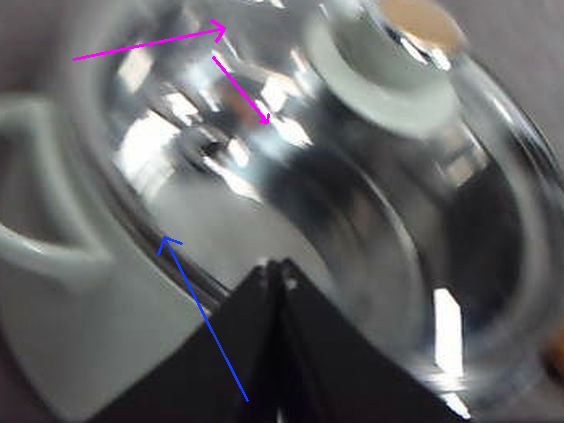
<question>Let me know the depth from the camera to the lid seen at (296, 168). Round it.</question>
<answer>Approx. 43 centimetres.</answer>
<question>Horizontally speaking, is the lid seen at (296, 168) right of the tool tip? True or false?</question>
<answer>True.</answer>
